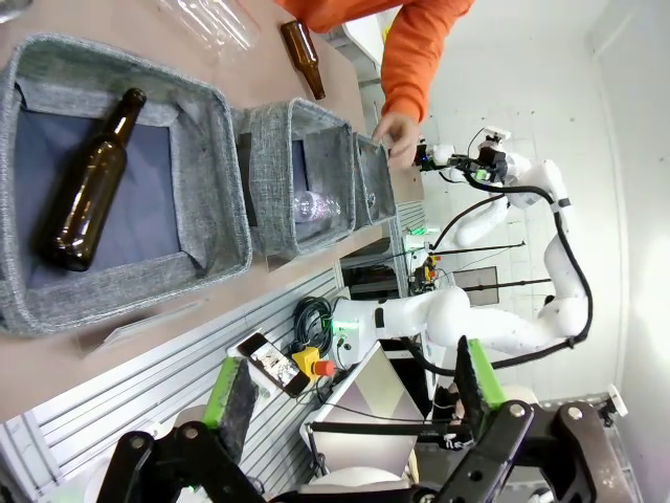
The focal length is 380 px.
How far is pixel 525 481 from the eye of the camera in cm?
262.6

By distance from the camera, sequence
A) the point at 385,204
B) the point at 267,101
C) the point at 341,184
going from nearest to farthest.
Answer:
1. the point at 267,101
2. the point at 341,184
3. the point at 385,204

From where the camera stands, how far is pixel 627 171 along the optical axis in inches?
101.84

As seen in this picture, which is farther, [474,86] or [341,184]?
[474,86]

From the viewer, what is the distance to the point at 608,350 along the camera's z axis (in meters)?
3.082

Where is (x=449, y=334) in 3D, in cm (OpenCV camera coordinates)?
(28.7, 19.5, 91.8)

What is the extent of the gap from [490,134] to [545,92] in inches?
108.31

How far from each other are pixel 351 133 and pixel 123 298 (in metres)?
0.536

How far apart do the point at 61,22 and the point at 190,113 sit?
203 mm

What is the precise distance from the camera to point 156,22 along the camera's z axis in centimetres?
39.4

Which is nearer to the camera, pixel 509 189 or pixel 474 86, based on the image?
pixel 509 189

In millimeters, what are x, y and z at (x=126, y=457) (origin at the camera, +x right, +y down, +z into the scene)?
(-57, 55, 83)

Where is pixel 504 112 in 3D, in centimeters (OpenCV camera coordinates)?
(157.5, -135.2, 314.6)

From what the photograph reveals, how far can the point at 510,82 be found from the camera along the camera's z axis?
3.047 meters

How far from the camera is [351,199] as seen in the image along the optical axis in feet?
2.480

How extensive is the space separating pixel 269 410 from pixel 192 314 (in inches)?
17.03

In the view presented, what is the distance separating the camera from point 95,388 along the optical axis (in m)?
0.414

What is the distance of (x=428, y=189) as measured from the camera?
11.522 ft

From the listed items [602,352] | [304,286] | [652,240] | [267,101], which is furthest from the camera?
[602,352]

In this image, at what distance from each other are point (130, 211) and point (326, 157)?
46.7 centimetres

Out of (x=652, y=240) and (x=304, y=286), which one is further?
(x=652, y=240)

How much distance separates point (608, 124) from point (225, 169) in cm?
366.4

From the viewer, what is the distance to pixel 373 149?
107.6 cm
